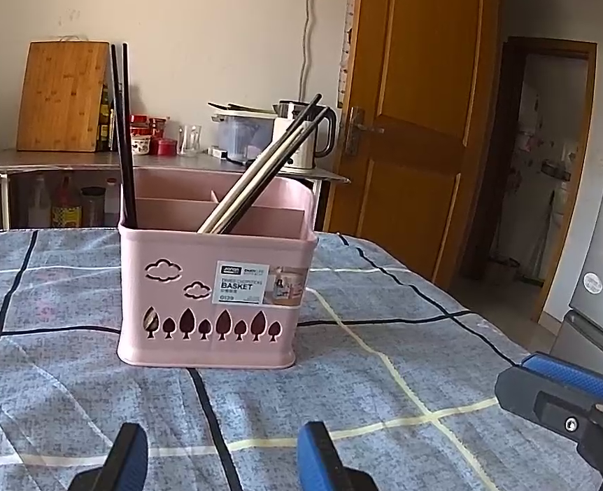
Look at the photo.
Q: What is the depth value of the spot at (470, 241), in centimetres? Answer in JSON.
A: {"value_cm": 319.8}
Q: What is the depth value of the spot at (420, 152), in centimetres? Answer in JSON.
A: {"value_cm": 171.6}
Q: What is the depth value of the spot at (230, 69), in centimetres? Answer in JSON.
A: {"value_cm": 162.8}
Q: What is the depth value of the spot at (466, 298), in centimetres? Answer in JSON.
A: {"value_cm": 278.9}
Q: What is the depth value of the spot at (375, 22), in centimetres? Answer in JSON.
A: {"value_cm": 145.6}
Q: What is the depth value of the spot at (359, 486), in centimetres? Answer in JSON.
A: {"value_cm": 8.5}
